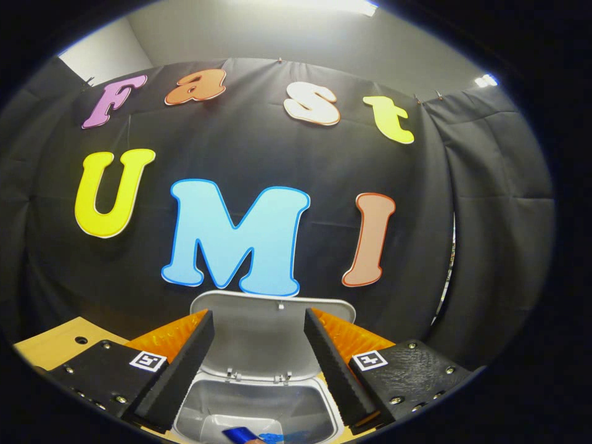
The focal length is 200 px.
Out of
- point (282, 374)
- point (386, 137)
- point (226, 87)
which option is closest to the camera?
point (282, 374)

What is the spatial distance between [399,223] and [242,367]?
58.3 centimetres

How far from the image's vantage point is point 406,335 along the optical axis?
554mm

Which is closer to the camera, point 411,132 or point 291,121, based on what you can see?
point 291,121

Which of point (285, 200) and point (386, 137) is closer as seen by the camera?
point (285, 200)

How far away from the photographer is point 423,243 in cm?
56.8

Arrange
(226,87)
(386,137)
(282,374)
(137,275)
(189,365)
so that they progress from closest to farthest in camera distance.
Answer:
(189,365) → (282,374) → (137,275) → (226,87) → (386,137)

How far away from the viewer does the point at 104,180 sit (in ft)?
1.159

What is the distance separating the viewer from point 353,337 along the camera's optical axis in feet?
0.322

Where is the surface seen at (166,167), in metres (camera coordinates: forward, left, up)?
(0.412, 0.329, 0.169)

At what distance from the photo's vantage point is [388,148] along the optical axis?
55.9cm

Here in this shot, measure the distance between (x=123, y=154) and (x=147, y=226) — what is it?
0.277 meters

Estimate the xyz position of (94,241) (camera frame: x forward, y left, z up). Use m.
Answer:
(0.340, 0.585, -0.060)

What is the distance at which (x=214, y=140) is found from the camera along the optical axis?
0.447m

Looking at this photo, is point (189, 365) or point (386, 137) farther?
point (386, 137)

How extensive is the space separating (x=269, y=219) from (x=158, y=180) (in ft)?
1.034

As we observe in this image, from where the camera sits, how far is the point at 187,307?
407 millimetres

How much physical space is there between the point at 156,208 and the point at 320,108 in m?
0.587

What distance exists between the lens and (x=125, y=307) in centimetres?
36.3

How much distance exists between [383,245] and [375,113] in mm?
518

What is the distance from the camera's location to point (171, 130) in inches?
16.64

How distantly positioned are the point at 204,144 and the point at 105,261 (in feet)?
1.602

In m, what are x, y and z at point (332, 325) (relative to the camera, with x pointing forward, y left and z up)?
(0.118, -0.029, -0.081)
